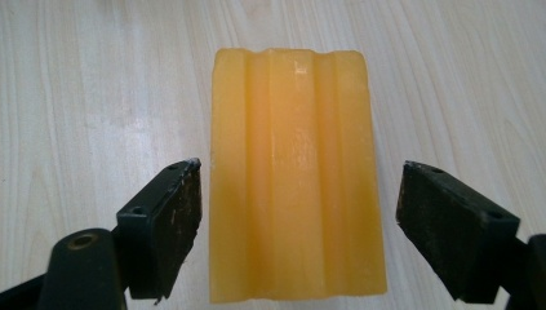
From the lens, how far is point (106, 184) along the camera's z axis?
0.634ft

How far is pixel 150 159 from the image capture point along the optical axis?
0.20 metres

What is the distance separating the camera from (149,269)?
6.7 centimetres

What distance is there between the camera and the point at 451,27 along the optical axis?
0.767 ft

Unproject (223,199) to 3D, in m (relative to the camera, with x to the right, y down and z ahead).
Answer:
(-0.020, 0.018, 0.114)

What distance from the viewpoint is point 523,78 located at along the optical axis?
23.1 centimetres

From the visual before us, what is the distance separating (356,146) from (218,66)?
0.231 ft

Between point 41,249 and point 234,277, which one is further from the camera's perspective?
point 41,249

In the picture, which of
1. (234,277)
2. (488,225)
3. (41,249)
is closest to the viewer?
(488,225)

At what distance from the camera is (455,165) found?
21.4 centimetres

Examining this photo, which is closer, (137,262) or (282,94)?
(137,262)

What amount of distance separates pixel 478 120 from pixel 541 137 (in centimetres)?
5.3

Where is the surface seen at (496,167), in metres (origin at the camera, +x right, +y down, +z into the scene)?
(0.173, 0.010, 0.217)

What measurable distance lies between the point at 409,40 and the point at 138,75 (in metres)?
0.22

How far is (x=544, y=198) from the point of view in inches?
8.49

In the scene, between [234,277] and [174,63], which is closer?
[234,277]

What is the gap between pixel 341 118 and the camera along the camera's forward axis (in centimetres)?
12.2

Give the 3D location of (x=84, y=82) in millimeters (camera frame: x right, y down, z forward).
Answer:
(-139, -54, 205)

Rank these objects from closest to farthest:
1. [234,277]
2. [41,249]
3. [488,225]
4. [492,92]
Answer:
1. [488,225]
2. [234,277]
3. [41,249]
4. [492,92]

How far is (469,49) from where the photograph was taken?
0.23 m

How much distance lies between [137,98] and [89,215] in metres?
0.09

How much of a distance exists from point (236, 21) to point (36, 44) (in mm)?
150

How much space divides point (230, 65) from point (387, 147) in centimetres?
14.1
